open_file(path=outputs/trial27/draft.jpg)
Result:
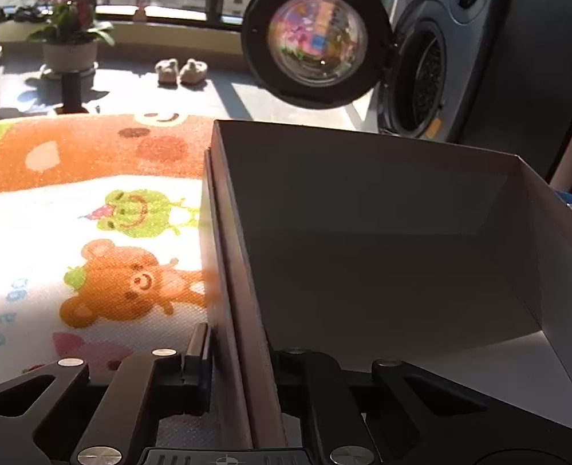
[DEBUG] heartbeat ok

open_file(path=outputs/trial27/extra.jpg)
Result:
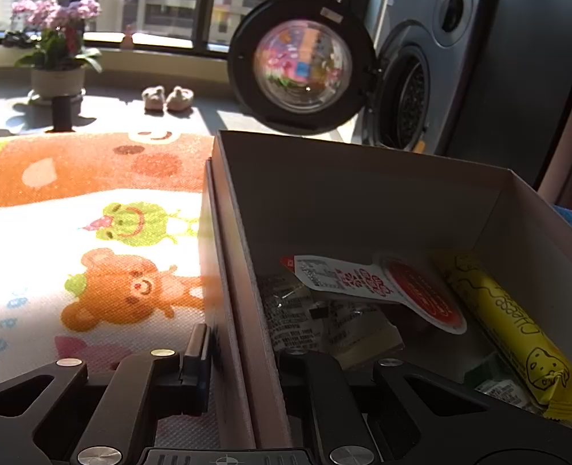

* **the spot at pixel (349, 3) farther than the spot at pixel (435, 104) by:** 75 centimetres.
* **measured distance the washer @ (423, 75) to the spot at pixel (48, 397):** 118 centimetres.
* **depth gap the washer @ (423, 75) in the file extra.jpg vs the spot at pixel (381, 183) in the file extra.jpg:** 84 centimetres.
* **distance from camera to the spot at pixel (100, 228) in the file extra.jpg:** 24 centimetres.
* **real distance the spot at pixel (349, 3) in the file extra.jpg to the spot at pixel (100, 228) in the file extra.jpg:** 188 centimetres.
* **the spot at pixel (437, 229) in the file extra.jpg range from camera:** 26 centimetres.
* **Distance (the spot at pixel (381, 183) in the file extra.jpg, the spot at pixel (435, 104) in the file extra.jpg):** 89 centimetres.
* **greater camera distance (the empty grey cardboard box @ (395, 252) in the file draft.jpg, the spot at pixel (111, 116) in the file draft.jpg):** The spot at pixel (111, 116) in the file draft.jpg.
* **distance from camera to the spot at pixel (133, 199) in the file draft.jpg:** 24 centimetres.
